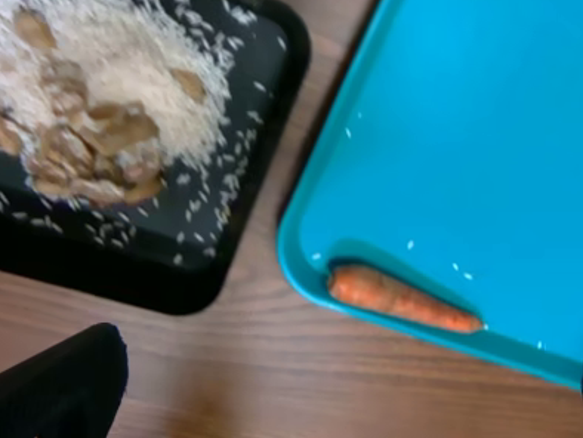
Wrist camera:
[INFO] the teal tray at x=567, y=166 lateral side relative to the gripper: right
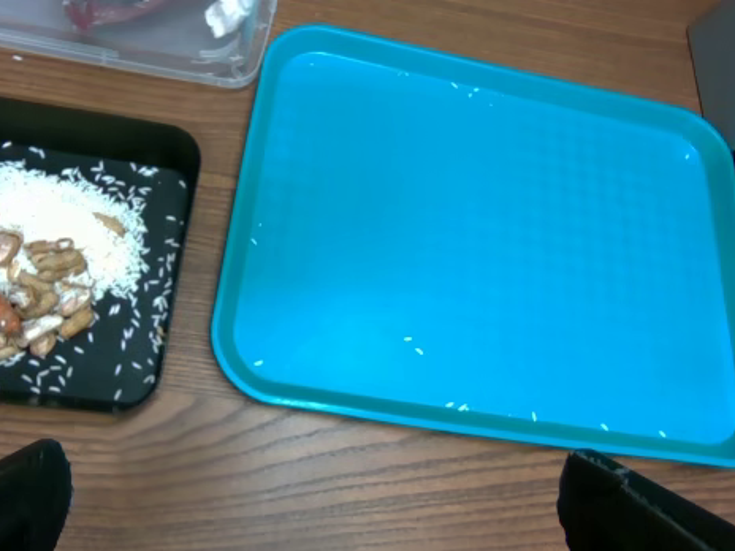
[INFO] the teal tray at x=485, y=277 lateral side relative to the gripper: right
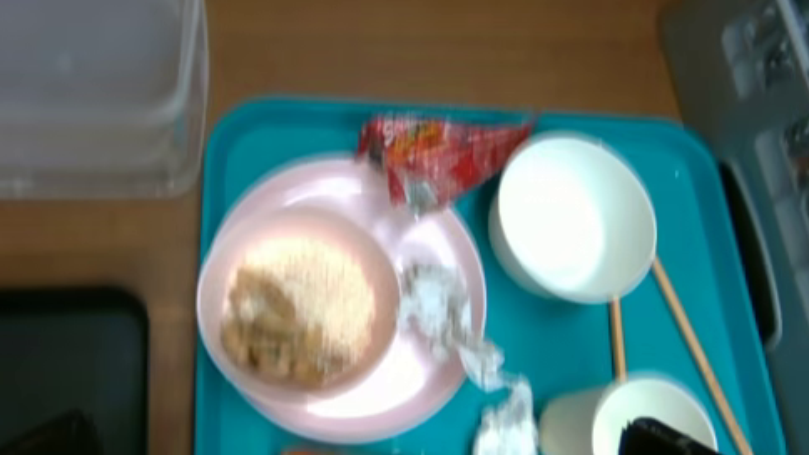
[INFO] the small white cup at x=585, y=419 lateral side relative to the gripper: right
